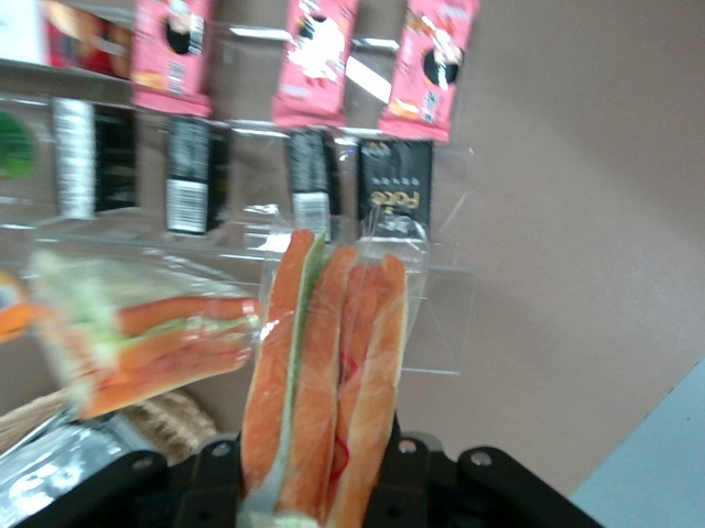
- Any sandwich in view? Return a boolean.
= true
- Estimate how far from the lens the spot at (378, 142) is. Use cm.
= 28.5
